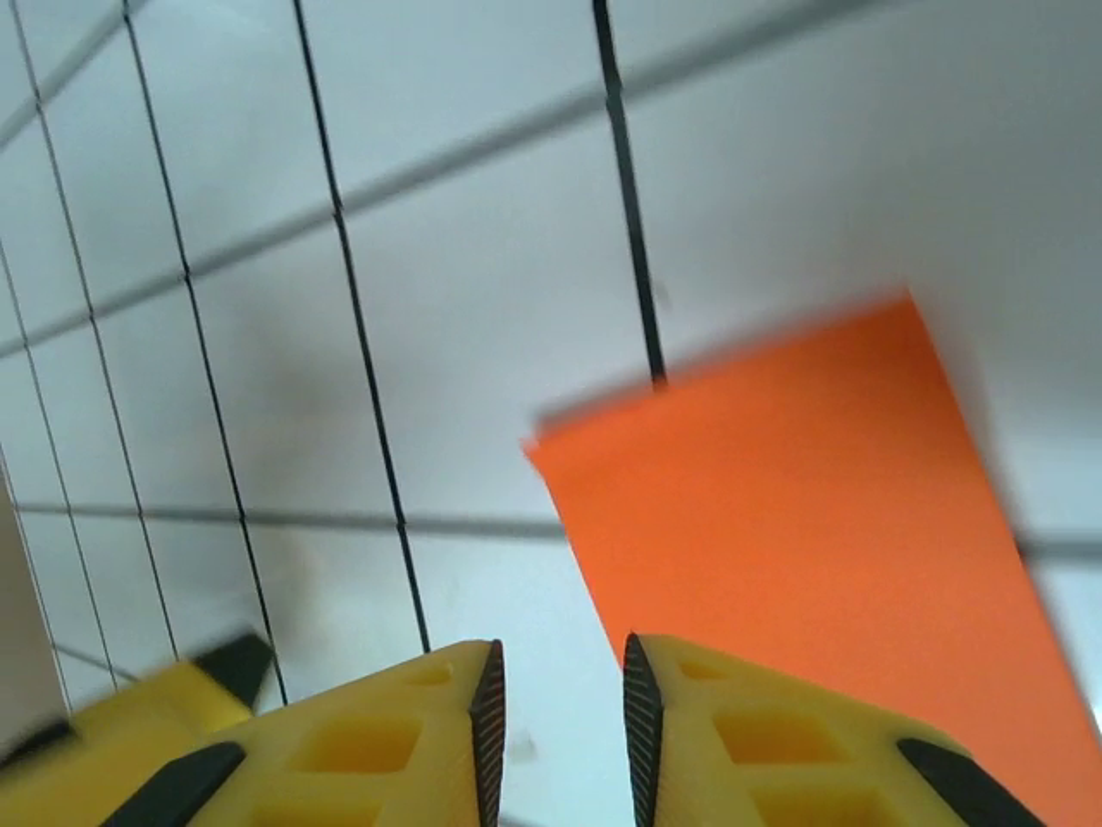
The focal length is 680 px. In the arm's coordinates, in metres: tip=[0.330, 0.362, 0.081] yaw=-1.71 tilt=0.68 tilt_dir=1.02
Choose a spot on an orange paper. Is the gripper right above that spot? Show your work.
Orange paper: at (786, 509)
Going straight down, the gripper lands at: (756, 522)
Gap right in the image ≈ 0.007 m
Gap up in the image ≈ 0.004 m
Image right, in the arm's axes = (cos(yaw), sin(yaw)) = (cos(-1.71), sin(-1.71)) = (-0.139, -0.990)
Image up, in the arm's axes = (-sin(yaw), cos(yaw)) = (0.990, -0.139)
Move = gap right * image right + gap up * image up = 0.007 * (-0.139, -0.990) + 0.004 * (0.990, -0.139) = (0.003, -0.007) m
Goal = tip + move = (0.330, 0.362) + (0.003, -0.007) = (0.333, 0.355) m
Length of the move = sqrt(0.003^2 + (-0.007)^2) = 0.008 m
Lined up (within 0.02 m)? 0.008 < 0.02, so yes
